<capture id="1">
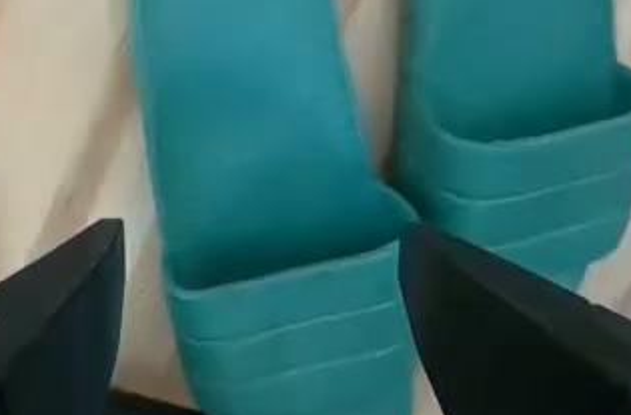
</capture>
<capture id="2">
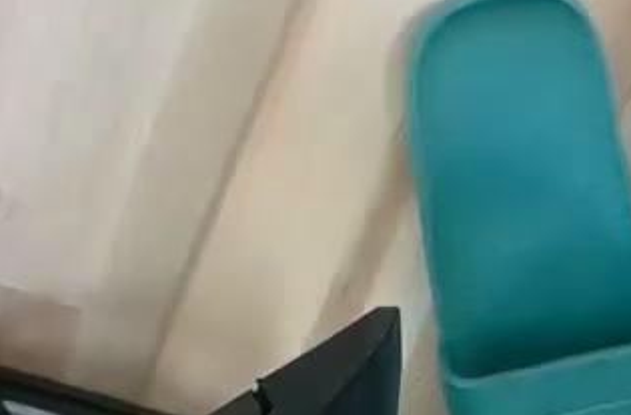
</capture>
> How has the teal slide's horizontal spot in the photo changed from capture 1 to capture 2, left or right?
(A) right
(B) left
(A) right
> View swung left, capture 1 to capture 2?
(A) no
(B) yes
(B) yes
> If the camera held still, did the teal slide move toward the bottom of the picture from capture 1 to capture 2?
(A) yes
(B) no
(A) yes
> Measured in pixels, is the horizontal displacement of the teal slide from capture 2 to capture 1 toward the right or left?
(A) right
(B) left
(B) left
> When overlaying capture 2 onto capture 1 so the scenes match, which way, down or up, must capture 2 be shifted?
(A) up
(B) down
(A) up
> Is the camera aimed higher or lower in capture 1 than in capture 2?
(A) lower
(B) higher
(A) lower
